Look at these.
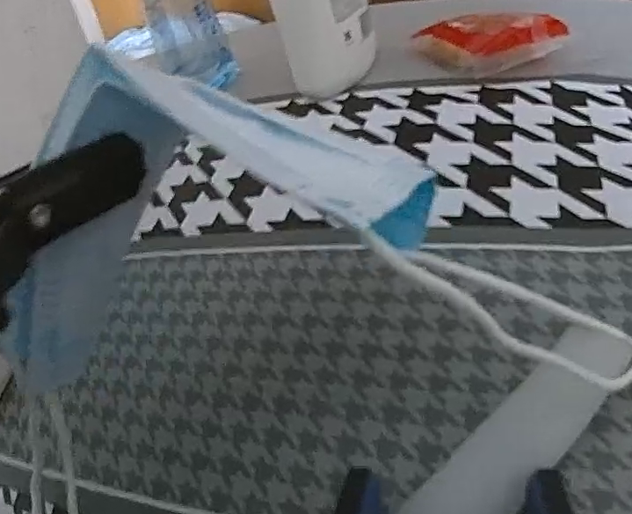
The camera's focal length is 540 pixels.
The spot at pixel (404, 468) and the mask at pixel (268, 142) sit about 8.8 cm from each other.
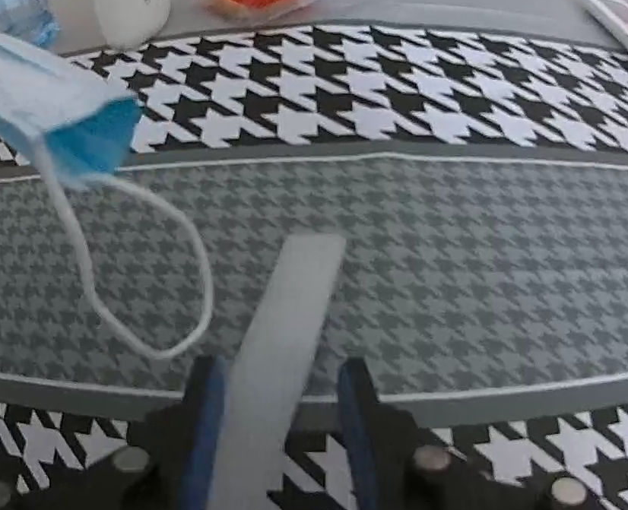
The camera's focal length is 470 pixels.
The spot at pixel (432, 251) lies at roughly 16.5 cm from the camera.
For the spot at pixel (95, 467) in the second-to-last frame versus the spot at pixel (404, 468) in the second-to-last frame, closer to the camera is the spot at pixel (404, 468) in the second-to-last frame.
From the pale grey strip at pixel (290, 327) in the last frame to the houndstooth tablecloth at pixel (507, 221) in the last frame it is 9.6 cm.
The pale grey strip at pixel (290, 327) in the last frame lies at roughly 14.5 cm from the camera.
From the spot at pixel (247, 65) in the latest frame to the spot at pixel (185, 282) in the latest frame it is 14.4 cm.
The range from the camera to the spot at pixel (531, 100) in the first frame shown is 24.2 cm.
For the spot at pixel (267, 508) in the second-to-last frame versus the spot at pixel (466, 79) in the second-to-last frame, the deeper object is the spot at pixel (466, 79) in the second-to-last frame.
